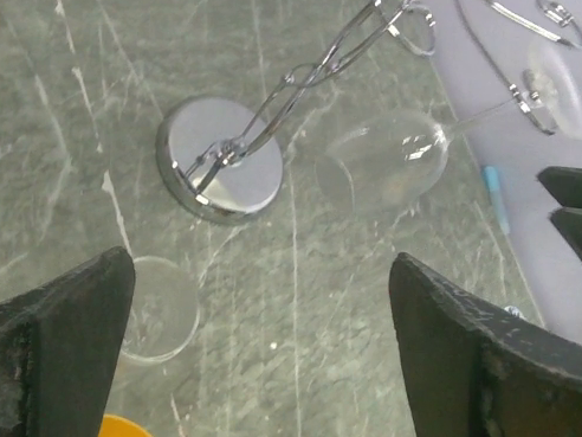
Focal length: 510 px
- From this vantage point, how far off is the spot at pixel (537,331)? (in inches)
- 3.5 inches
- Depth of the spot at pixel (133,246) from the viewer? (in inches)
- 18.6 inches
- What's the camera depth reading for the spot at pixel (4,271)? (in inches)
- 16.0 inches
- What's the as-the-crow-flies distance from the spot at pixel (133,246) to the spot at pixel (296,114)? (in inches)
- 11.1 inches
- Estimate the real-world distance between the spot at pixel (244,315) and the spot at pixel (317,185). (in inches)
- 7.7 inches
- Please verify whether the lens is less than 2 inches from the spot at pixel (7,419). Answer yes or no.
- no
- Give me the direct distance from the spot at pixel (7,419) to the spot at pixel (537,331). (in inches)
- 3.5 inches
- depth from camera for the spot at pixel (244,315)
(in inches)
- 20.3 inches
